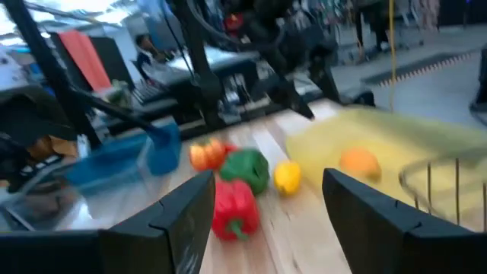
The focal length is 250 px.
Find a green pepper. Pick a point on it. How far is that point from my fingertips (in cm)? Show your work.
Where the fingertips would meet: at (271, 181), depth ≈ 10.9 cm
Green pepper: at (246, 166), depth ≈ 40.7 cm
Forward = object depth − fingertip depth = 40.7 − 10.9 = 29.8 cm
Right of the fingertips ≈ -1.3 cm
Down from the fingertips ≈ 2.6 cm
Total distance = √(forward² + right² + down²) = √(29.8² + (-1.3)² + 2.6²) = 29.9 cm
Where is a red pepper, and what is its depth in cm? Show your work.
Location: (236, 213)
Edges: (234, 239), (239, 179)
Apparent span = √((239 − 234)² + (239 − 179)²) = 60 px
Real span ≈ 8.4 cm
Depth = focal length × real span ÷ apparent span = 250 × 8.4 ÷ 60 = 35.0 cm
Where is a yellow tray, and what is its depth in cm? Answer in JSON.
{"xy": [405, 140], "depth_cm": 44.0}
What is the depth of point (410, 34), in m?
4.914
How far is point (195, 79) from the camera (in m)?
0.690
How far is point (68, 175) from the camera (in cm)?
55.7
